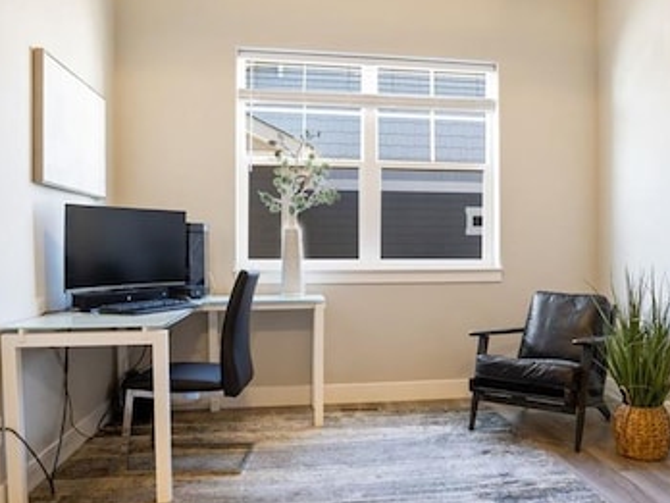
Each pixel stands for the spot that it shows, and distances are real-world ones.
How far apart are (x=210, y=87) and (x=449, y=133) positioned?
1.69m

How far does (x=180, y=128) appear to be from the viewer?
13.3ft

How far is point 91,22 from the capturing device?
3.59 metres

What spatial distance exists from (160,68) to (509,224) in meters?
2.60

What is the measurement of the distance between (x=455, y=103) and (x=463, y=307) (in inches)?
58.6

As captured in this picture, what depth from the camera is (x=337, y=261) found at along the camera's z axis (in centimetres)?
421

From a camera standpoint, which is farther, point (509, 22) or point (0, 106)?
point (509, 22)

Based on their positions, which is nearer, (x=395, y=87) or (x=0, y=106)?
(x=0, y=106)

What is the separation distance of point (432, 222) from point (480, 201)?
40cm

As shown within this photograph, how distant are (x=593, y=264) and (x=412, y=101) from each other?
1.82 metres

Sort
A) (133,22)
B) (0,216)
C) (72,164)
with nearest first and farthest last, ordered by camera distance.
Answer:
(0,216) < (72,164) < (133,22)

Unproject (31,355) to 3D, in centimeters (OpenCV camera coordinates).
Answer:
(-133, 46, 282)

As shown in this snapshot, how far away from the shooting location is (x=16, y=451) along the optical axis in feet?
8.38

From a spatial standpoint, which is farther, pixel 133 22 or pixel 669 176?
pixel 133 22

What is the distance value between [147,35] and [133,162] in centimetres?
83

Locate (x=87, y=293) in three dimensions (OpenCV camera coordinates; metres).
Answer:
(-1.16, 0.20, 2.99)

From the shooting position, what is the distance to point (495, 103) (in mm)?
4179

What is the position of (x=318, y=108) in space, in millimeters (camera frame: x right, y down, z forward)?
(-95, -1008, 4196)

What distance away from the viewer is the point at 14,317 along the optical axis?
2663mm

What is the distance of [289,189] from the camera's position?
3.95 metres

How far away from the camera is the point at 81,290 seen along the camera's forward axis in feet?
9.83

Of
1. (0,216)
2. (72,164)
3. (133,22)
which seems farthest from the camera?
(133,22)

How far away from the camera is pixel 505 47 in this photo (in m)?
4.13
